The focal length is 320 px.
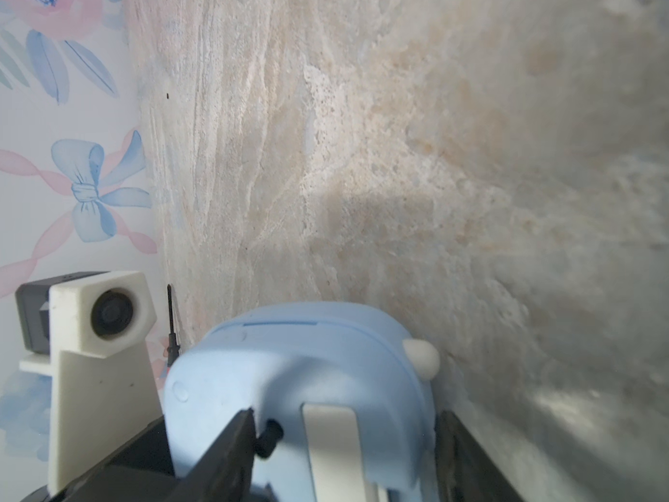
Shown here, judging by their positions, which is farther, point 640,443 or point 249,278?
point 249,278

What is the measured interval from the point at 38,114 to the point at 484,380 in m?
0.618

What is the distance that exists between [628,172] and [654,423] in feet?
0.171

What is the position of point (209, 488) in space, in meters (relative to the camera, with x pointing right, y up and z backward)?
(-0.025, -0.045, -0.068)

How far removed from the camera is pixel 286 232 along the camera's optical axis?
0.185 m

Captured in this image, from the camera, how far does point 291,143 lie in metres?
0.169

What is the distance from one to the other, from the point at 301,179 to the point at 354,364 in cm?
10.2

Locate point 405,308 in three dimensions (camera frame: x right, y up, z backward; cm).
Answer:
(2.7, -2.0, -12.2)

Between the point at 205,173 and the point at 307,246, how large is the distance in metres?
0.157

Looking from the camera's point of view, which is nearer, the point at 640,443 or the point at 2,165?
the point at 640,443

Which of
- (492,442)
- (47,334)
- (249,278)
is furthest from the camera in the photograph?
(249,278)

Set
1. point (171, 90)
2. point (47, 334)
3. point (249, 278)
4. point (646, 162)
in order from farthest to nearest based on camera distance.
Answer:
1. point (171, 90)
2. point (249, 278)
3. point (47, 334)
4. point (646, 162)

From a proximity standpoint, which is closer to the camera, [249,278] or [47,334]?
[47,334]

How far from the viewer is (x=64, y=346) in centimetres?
13.9

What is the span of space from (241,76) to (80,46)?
1.493 ft

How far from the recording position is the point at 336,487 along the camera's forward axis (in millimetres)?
94

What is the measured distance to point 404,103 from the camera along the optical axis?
0.357 ft

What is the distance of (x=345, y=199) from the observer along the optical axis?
141mm

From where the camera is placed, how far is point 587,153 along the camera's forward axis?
71 mm

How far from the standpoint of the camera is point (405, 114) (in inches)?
4.29

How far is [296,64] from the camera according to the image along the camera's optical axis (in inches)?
6.07

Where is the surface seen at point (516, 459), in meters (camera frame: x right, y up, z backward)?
(0.055, -0.058, -0.095)

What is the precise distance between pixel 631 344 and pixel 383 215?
0.261ft
